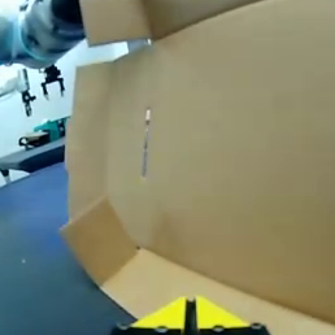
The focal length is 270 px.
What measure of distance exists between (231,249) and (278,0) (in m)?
0.115

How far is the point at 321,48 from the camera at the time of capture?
8.0 centimetres

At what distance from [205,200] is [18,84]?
7.103ft

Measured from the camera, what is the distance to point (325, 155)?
0.084 meters

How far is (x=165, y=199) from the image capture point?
0.159 metres

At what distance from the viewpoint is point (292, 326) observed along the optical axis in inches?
3.51

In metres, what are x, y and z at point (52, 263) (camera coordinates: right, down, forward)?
(-0.090, 0.072, 0.187)

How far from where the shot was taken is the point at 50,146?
4.586 ft

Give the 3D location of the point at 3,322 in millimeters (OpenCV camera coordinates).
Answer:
(-103, 90, 124)

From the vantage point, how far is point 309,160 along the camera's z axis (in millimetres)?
89

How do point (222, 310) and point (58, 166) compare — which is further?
point (58, 166)

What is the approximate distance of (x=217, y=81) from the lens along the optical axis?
0.122 m

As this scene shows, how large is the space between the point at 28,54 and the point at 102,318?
0.369 metres

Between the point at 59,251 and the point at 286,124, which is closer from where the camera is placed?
the point at 286,124

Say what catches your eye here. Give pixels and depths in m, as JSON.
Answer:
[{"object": "base panel", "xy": [323, 159], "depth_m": 0.084}]

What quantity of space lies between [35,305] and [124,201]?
0.097 metres

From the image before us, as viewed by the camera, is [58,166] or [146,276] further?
[58,166]

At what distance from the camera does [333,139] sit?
8.1 centimetres
